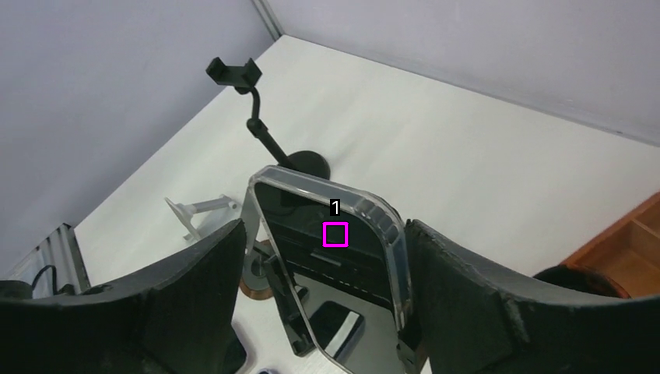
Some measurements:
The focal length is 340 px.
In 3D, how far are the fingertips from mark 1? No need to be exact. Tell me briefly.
approx 2 cm
